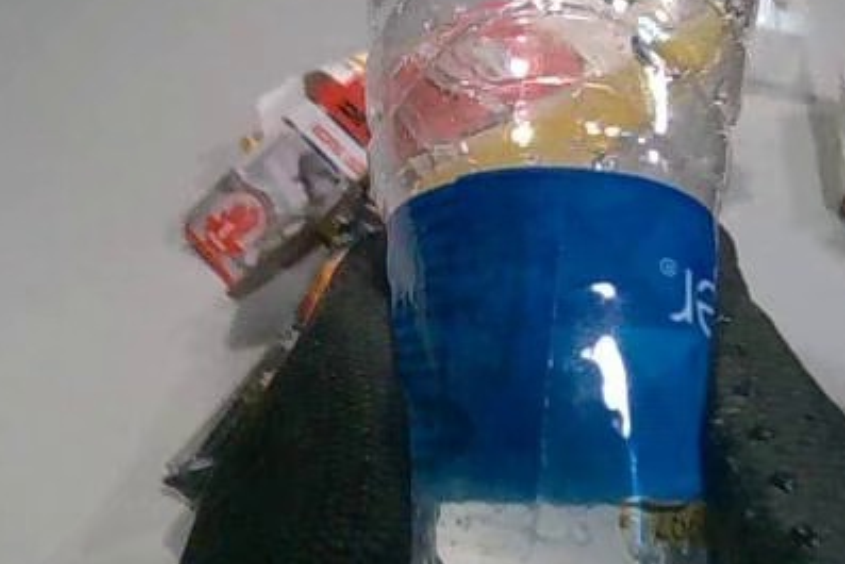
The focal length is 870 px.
### Roughly where is the blue label relative to the camera, in centimeters? Use x right, y down, z forward for the axes and give x, y, z.
(0.9, 0.6, 6.5)

